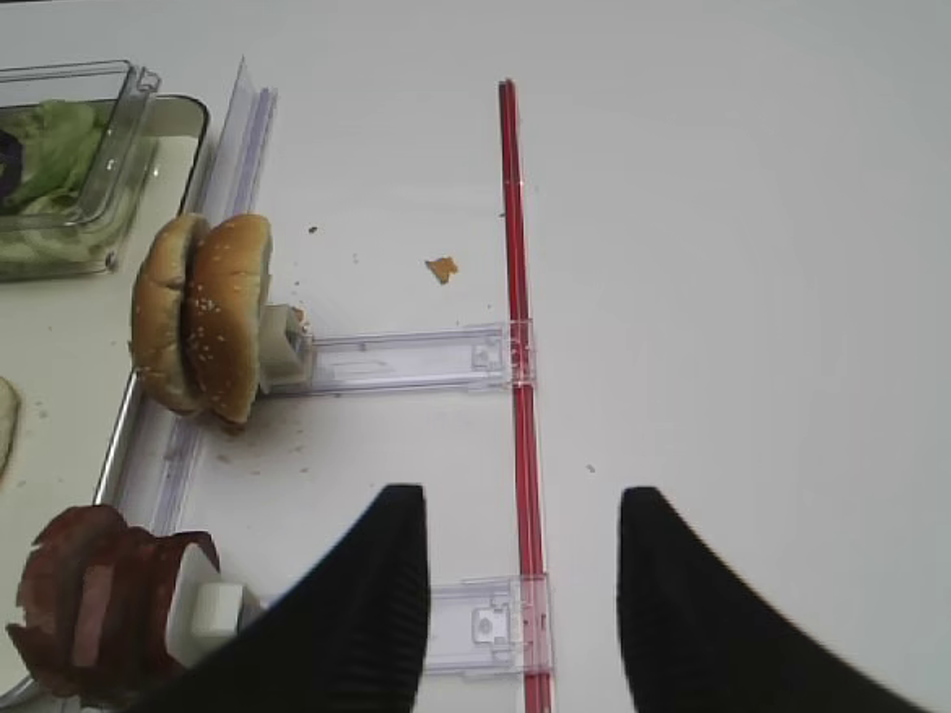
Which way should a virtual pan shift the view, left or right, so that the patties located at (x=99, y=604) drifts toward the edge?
right
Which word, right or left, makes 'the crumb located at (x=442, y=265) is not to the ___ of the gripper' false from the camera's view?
left
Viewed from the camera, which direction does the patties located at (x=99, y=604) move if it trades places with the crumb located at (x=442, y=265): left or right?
right
